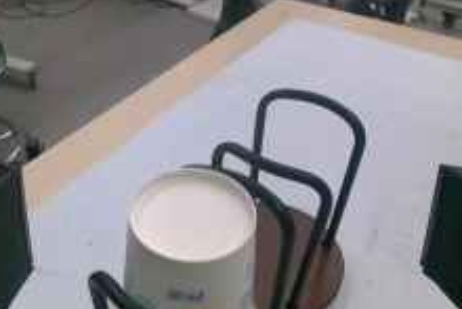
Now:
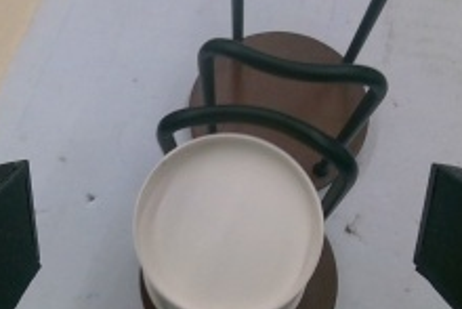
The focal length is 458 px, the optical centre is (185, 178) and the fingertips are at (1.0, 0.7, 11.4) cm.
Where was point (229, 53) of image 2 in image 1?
[237, 153]
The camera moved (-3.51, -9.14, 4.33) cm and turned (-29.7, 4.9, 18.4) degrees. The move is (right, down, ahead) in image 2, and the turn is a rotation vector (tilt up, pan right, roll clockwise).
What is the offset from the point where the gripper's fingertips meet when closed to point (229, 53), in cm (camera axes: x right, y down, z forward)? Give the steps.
Same point in image 1: (237, 153)
Lens distortion: small
Corrected for the turn = (237, 153) rotated by (29.7, -4.9, -18.4) degrees = (148, -125)
Disparity in y = -125 − 53 = -178 px
Pixels from centre = -125 − 178 = -303 px
Depth = (focal length × move down − pixels from centre × move ahead) / disparity = (458 × (-9.14) − (-303) × 4.33) / (-178) = (-4186.12 − (-1311.99)) / (-178) = -2874.13 / (-178) = 16.1 cm
Right of the camera = (x − centre x) × depth / focal length = (229 − 185) × 16.1 / 458 = 1.5 cm
Down from the camera = (y − centre y) × depth / focal length = (53 − 178) × 16.1 / 458 = -4.4 cm
From the fingertips = (right, down, depth) − fingertips = (1.5, -4.4, 16.1) − (1.0, 0.7, 11.4) = (0.5, -5.1, 4.7) cm
Is that point where the fingertips would close? no
